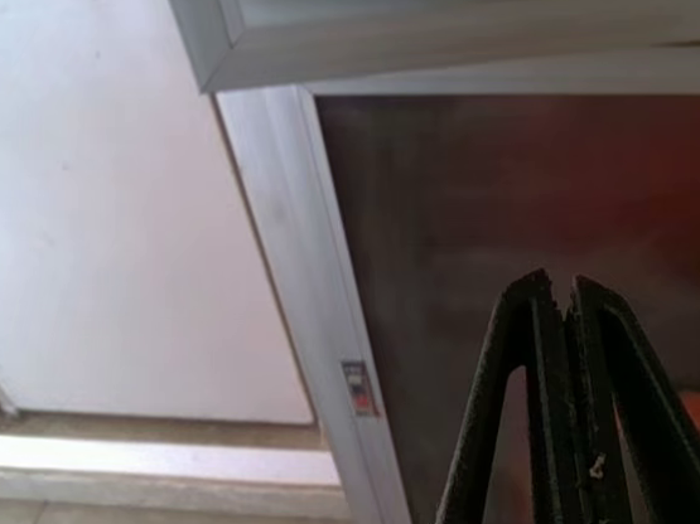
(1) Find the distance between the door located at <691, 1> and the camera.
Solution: 41.0cm
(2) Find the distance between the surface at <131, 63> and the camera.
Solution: 86.6cm
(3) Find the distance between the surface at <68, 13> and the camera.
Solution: 84.6cm
